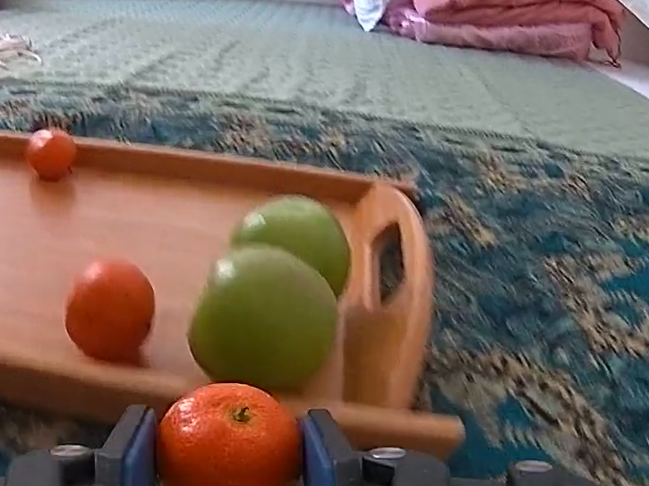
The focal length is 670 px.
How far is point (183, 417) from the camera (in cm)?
13.1
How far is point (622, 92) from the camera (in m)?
1.013
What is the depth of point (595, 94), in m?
0.968
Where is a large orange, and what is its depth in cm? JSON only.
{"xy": [229, 446], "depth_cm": 12.3}
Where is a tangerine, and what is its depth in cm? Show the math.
Pixel: (110, 308)
Edges: (68, 297), (152, 321)
Span in the image = sqrt((152 - 68)^2 + (321 - 297)^2) = 87 px
Real span ≈ 3.5 cm
Depth = focal length * real span / span in the image = 670 * 3.5 / 87 = 27.0 cm
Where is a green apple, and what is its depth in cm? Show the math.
Pixel: (264, 320)
Edges: (199, 298), (333, 343)
Span in the image = sqrt((333 - 199)^2 + (343 - 298)^2) = 141 px
Real span ≈ 5.1 cm
Depth = focal length * real span / span in the image = 670 * 5.1 / 141 = 24.2 cm
